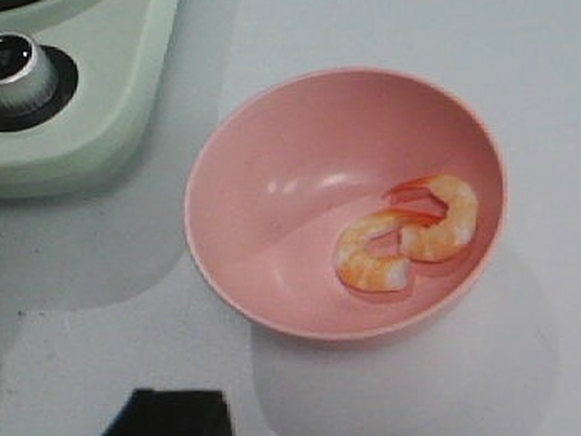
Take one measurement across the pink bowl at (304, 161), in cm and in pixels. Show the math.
Physical span ≈ 13.1 cm
Edge pixels: (186, 204), (505, 204)
Span in the image = 505 - 186 = 319 px
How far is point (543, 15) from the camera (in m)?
0.466
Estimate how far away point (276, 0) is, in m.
0.480
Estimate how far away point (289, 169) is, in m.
0.383
